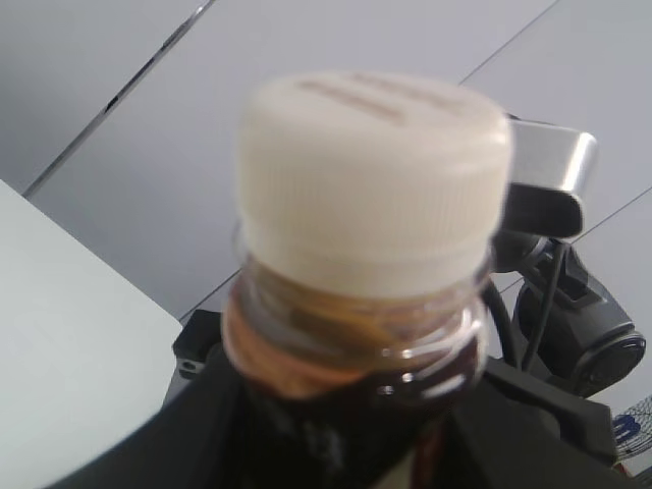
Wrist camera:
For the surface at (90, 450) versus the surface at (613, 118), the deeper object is the surface at (613, 118).
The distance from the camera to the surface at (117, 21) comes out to 735 mm.
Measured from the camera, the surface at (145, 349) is 667 mm away.
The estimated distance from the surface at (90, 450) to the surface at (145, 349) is 174 mm.
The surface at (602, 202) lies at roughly 979 mm from the camera.
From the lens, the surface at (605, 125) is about 914 mm away.
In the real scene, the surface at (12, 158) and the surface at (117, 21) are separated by 273 mm, point to point.
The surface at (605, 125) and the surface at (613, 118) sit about 18 mm from each other.
